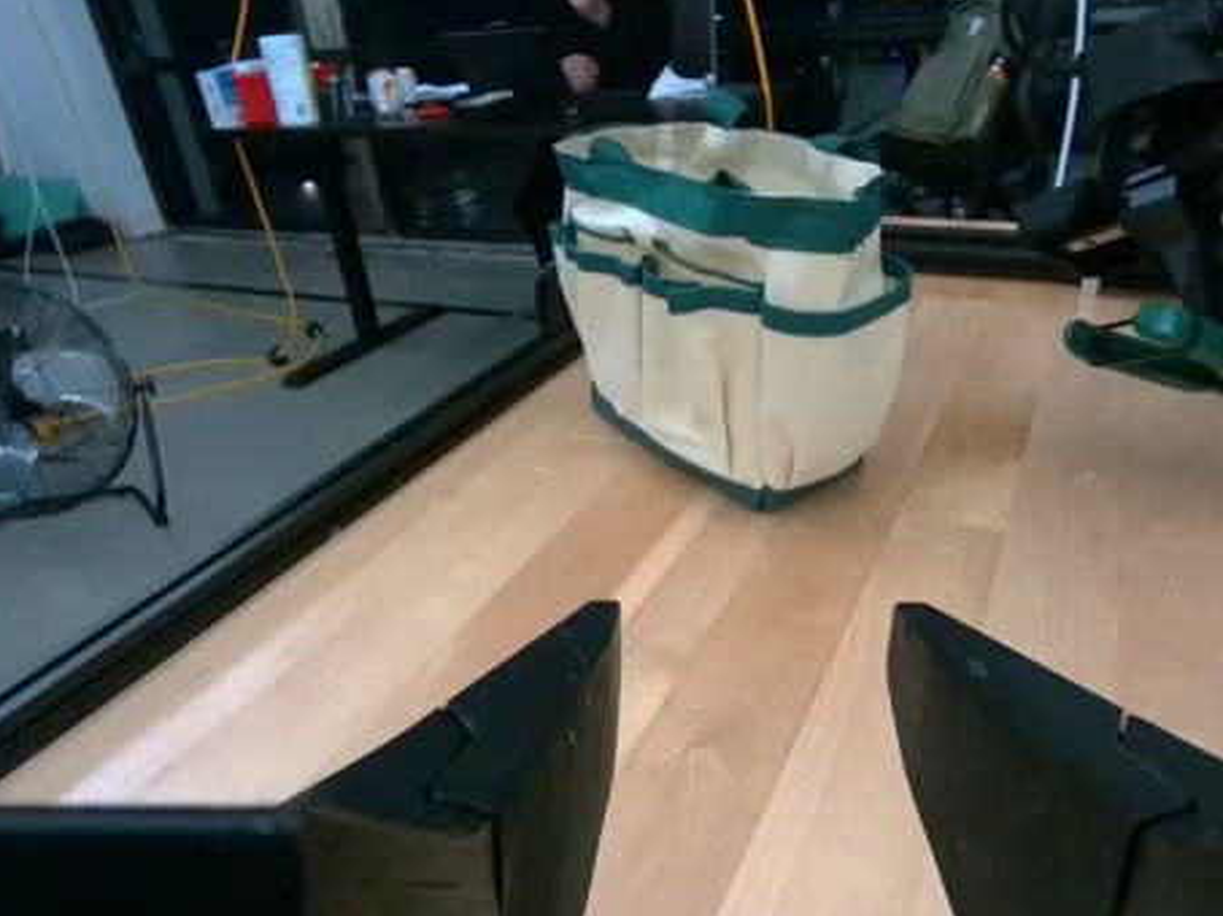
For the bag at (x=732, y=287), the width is 15.7 cm.
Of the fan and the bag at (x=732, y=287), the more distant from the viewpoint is the fan.
